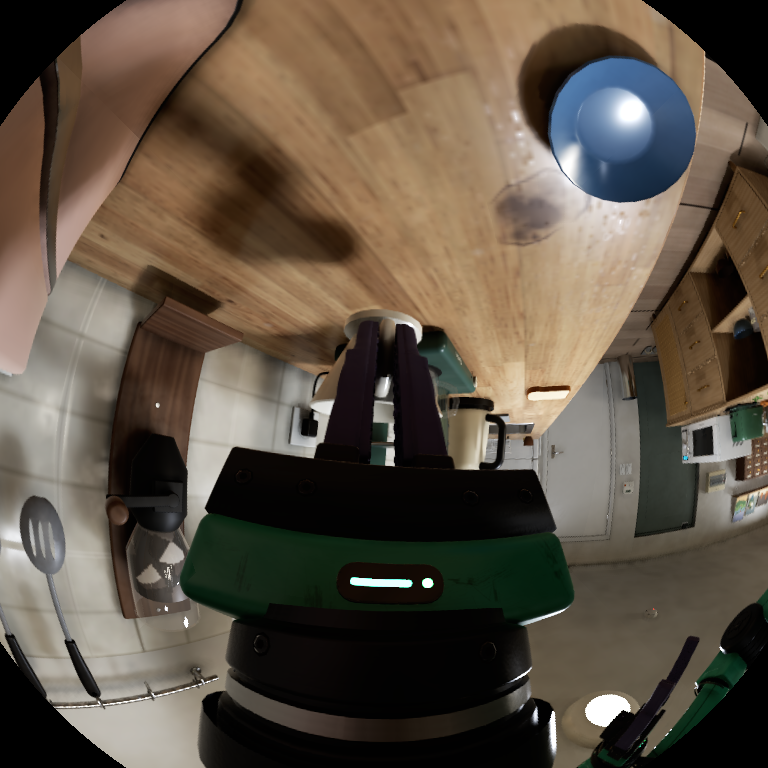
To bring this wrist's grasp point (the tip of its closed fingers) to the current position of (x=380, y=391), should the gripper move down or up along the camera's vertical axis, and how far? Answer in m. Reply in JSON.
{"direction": "down", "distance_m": 0.034}

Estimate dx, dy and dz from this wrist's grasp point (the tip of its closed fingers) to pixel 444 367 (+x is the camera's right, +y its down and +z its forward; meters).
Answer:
(0.093, 0.004, 0.261)

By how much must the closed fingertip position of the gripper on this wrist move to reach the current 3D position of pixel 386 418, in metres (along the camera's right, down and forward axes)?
(0.001, 0.061, 0.087)

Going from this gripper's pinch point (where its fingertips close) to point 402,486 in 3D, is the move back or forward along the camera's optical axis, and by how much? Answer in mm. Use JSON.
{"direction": "back", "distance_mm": 106}

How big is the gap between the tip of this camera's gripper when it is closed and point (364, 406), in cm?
7.8

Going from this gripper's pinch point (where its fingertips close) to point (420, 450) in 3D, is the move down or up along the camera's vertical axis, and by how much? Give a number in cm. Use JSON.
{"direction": "down", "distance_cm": 4.9}

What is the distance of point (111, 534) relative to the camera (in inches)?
8.20

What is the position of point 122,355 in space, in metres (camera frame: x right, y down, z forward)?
(-0.373, -0.041, 0.272)

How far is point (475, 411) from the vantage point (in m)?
0.76

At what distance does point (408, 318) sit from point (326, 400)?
0.09 m

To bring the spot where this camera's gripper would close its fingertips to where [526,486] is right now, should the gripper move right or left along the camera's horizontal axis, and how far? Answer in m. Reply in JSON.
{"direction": "right", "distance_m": 0.035}

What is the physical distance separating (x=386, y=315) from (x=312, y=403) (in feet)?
0.26

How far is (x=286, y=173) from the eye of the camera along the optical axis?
0.15 meters

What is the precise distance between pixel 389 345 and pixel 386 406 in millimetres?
111

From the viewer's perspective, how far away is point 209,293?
0.30m

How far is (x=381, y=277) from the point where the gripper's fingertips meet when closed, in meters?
0.13

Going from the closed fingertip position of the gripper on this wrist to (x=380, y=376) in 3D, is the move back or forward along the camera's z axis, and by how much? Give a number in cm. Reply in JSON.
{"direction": "back", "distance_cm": 2.6}

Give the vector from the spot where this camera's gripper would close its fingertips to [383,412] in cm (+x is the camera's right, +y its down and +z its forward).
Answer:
(-0.2, 5.5, 8.6)

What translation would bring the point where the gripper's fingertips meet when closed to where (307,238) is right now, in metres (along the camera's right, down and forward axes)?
(-0.069, -0.099, 0.052)

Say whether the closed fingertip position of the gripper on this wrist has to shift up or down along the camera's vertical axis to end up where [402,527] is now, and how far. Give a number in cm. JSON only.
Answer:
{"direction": "down", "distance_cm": 5.8}
